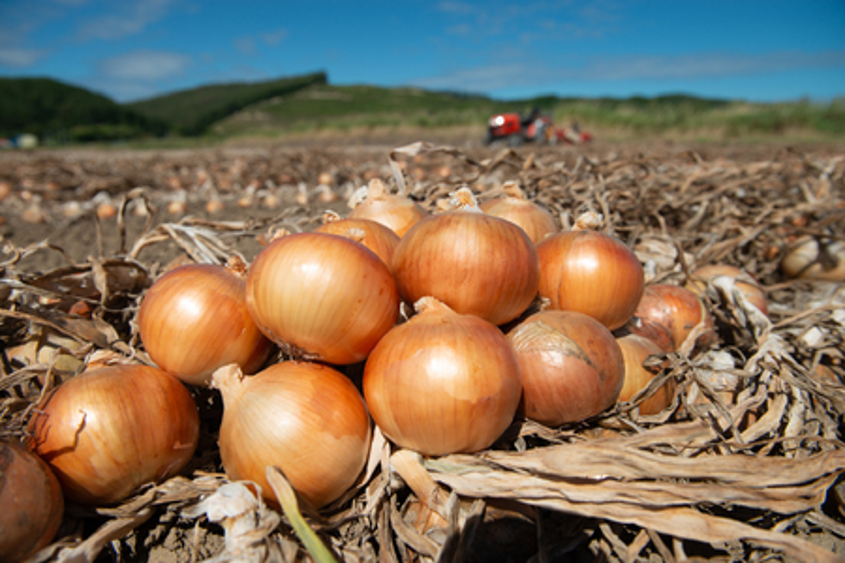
1. how wide the onion near (115, 432) is? Reply in plain English.
The true width of the onion near (115, 432) is 8.5 centimeters.
2. Compute the depth of the onion near (115, 432) in camera coordinates. Reply in plain English.
The onion near (115, 432) sits 28.3 centimeters from the camera.
